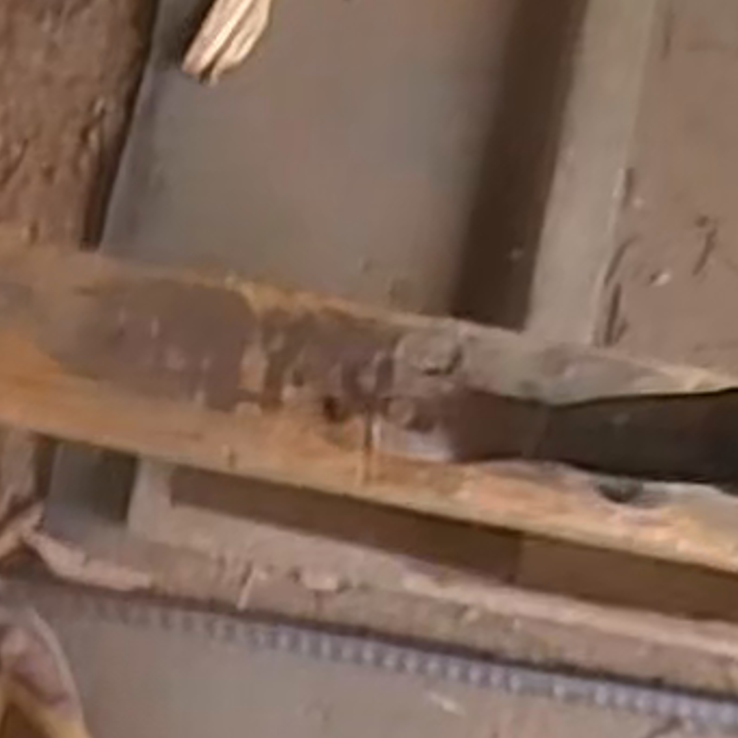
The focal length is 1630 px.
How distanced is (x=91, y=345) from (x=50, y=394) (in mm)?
19

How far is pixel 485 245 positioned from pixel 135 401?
2.684 feet

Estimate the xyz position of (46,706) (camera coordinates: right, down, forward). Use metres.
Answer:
(-0.237, 0.248, 1.194)

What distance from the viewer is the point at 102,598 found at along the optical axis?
1.218 meters

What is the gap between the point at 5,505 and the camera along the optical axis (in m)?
1.229

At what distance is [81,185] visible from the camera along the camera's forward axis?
48.41 inches

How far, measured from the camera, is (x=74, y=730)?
3.903ft

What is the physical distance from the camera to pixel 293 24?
1225 millimetres

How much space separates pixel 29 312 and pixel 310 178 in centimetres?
78.6

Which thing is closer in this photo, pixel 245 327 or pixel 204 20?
pixel 245 327

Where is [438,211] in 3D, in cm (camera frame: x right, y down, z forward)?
(5.3, -12.3, 127.1)

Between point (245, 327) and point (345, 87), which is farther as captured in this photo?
point (345, 87)

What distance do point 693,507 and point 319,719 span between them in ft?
2.739

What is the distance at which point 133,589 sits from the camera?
47.97 inches

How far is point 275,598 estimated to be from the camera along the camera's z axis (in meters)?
1.240

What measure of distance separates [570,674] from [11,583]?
1.415 ft

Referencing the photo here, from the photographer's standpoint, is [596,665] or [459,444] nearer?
[459,444]

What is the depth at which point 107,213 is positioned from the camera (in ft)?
3.986

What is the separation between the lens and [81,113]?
1.225 metres

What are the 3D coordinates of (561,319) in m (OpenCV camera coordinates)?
(0.139, -0.037, 1.195)

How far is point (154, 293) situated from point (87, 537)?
77.6 centimetres
